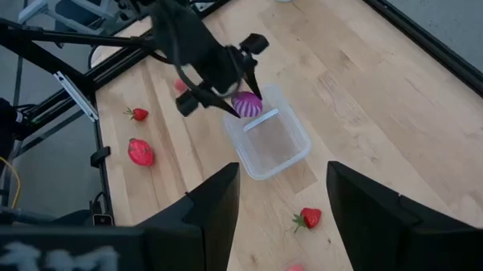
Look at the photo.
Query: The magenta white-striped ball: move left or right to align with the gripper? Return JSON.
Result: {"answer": "right"}
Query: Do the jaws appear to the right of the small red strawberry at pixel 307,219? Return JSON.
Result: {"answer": false}
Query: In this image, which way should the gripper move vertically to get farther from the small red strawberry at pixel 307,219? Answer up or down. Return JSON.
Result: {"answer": "up"}
